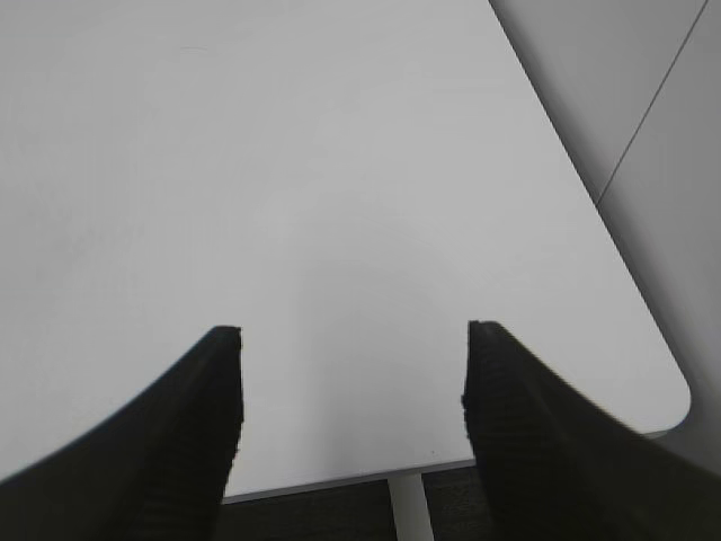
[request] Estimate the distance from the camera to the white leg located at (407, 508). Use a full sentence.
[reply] Looking through the camera, the white leg located at (407, 508) is about 1.172 meters away.
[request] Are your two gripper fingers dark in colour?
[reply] Yes, both of my gripper fingers are dark.
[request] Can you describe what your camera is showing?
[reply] I see a bare white tabletop with a rounded corner, with two dark gripper fingers in the foreground and a grey panel off to the right.
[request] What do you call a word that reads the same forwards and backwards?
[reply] A word that reads the same in both directions is called a palindrome.
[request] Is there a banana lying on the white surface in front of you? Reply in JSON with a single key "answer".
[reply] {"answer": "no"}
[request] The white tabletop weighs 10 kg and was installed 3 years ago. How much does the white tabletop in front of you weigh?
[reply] The white tabletop weighs 10 kg.
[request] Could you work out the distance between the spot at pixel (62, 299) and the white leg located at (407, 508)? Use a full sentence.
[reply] distance from the spot at pixel (62, 299) to the white leg located at (407, 508) is roughly 0.974 meters
